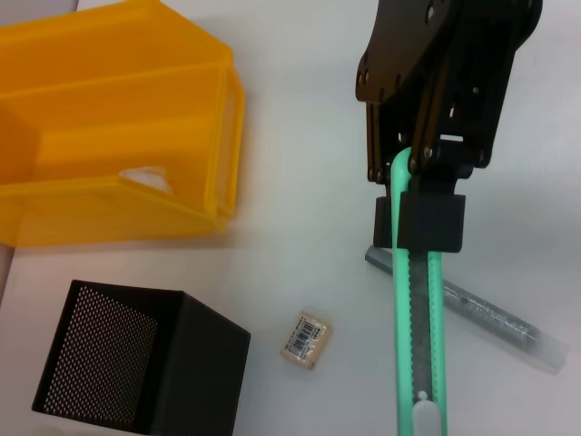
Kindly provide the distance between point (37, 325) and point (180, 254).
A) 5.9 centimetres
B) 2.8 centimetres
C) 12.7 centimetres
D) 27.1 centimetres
C) 12.7 centimetres
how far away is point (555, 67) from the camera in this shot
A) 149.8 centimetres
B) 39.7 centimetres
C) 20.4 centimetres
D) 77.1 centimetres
B) 39.7 centimetres
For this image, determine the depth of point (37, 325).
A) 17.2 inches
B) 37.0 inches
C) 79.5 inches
A) 17.2 inches
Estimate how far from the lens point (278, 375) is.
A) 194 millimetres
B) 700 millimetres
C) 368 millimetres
C) 368 millimetres
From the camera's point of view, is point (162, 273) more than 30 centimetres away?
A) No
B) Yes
B) Yes
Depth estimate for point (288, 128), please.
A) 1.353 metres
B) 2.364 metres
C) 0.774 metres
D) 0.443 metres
D) 0.443 metres
